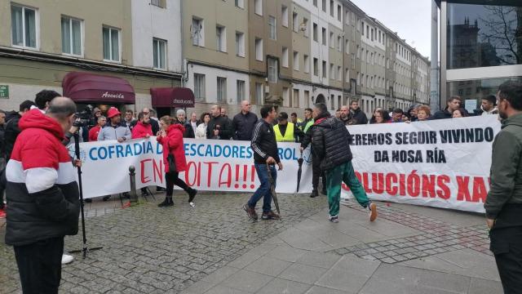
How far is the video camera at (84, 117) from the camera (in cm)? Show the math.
Edges: (86, 105), (85, 126)
Actual size: about 26.7 cm
Size in pixels = sqrt((86 - 85)^2 + (126 - 105)^2) = 21 px
Focal length: about 440 px
Distance = focal length * actual size / size in pixels = 440 * 26.7 / 21 = 559.4 cm
